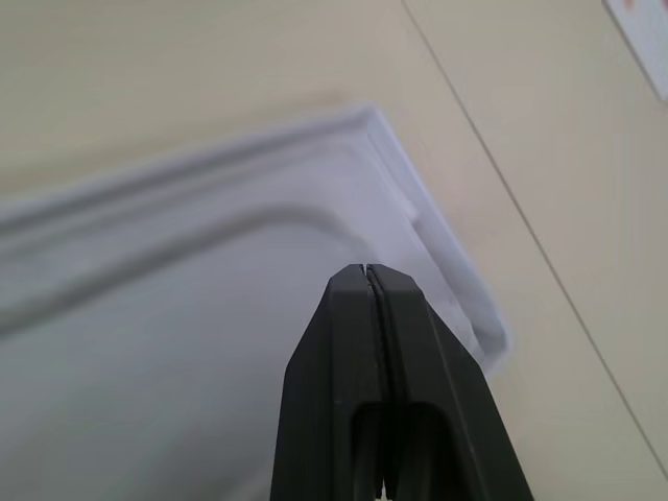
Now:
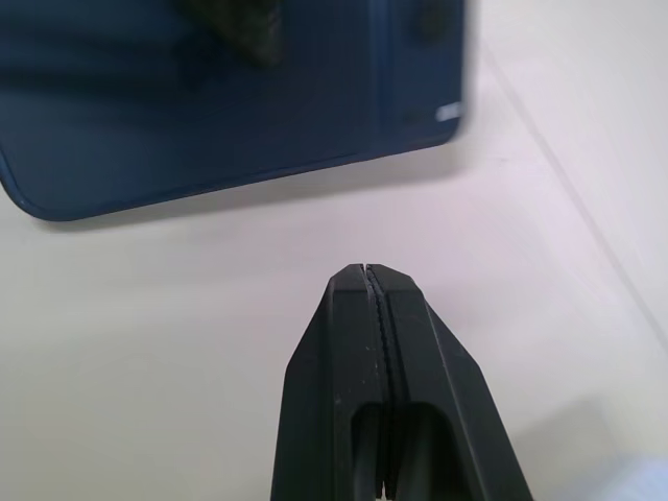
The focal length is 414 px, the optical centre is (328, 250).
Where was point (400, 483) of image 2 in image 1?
on the gripper
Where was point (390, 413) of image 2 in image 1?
on the gripper
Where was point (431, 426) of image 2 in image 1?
on the gripper
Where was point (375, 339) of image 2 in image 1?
on the gripper
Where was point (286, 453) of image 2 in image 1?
on the gripper
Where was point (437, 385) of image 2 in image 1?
on the gripper
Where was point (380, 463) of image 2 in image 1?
on the gripper
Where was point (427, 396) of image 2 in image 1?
on the gripper
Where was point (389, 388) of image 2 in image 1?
on the gripper
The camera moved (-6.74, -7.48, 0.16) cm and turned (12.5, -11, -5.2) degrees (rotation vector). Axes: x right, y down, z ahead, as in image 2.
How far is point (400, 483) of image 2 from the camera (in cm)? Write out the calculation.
In image 1: it moves with the camera, so can't triangulate
Estimated depth ≈ 6.4 cm
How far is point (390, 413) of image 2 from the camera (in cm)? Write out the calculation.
In image 1: it moves with the camera, so can't triangulate
Estimated depth ≈ 6.0 cm
